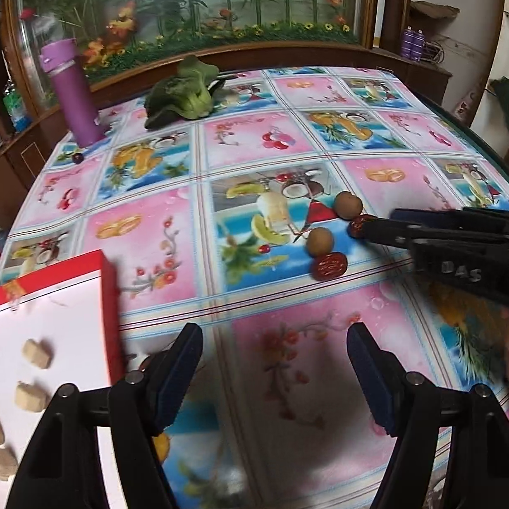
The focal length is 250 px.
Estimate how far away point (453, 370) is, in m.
0.140
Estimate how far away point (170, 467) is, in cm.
11.0
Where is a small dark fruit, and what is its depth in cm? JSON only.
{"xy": [78, 158], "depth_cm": 29.0}
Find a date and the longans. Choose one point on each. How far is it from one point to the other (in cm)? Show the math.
Date: at (357, 227), depth ≈ 19.6 cm
Longans: at (320, 241), depth ≈ 18.1 cm
Gap across the image ≈ 3.7 cm
Depth gap = 19.6 − 18.1 = 1.5 cm
Straight-line distance = √(gap across the image² + depth gap²) = √(3.7² + 1.5²) = 4.0 cm
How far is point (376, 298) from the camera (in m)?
0.175
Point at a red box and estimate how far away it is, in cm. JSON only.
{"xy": [109, 304], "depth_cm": 15.5}
